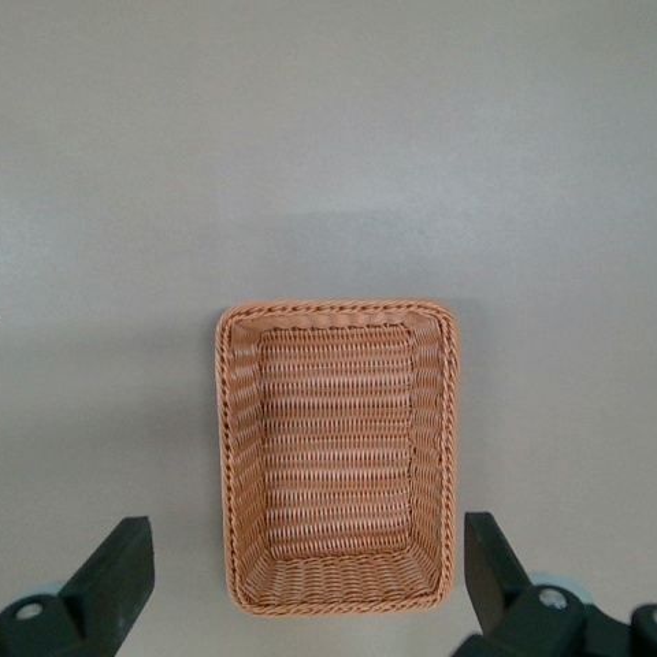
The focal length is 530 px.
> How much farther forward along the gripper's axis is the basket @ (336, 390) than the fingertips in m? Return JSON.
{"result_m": 0.42}
